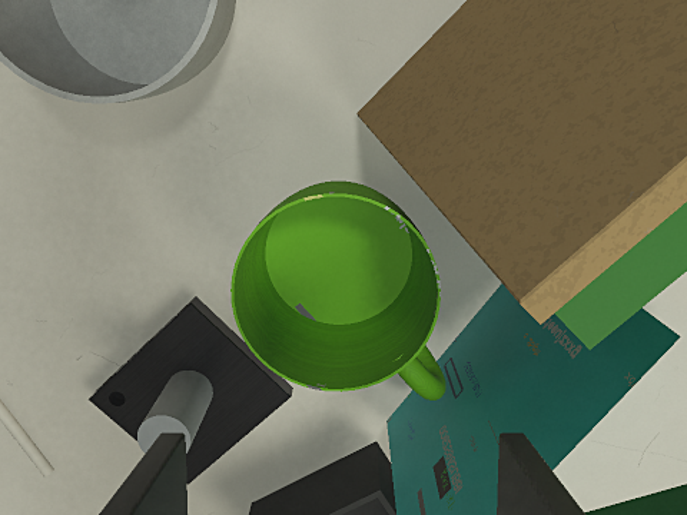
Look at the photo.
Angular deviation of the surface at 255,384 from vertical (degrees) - 90 degrees
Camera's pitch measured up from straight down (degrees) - 16 degrees
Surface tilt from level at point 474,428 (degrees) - 90 degrees
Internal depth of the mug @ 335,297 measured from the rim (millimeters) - 54 millimeters
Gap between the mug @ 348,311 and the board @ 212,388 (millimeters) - 30 millimeters
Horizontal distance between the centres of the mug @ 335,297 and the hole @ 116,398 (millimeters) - 129 millimeters
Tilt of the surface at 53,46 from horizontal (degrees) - 82 degrees
